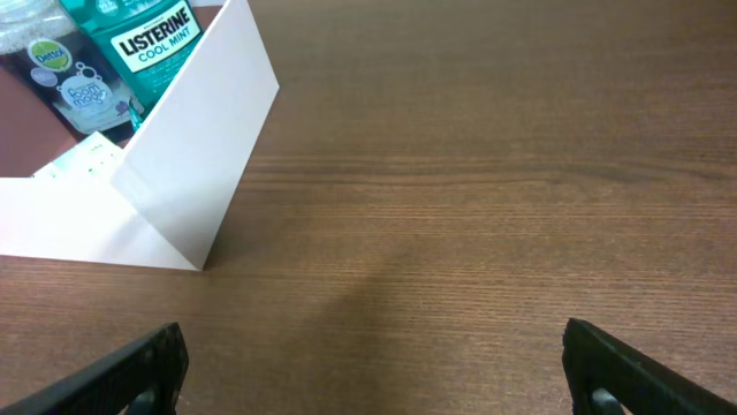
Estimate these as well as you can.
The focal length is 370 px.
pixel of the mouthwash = (151, 46)
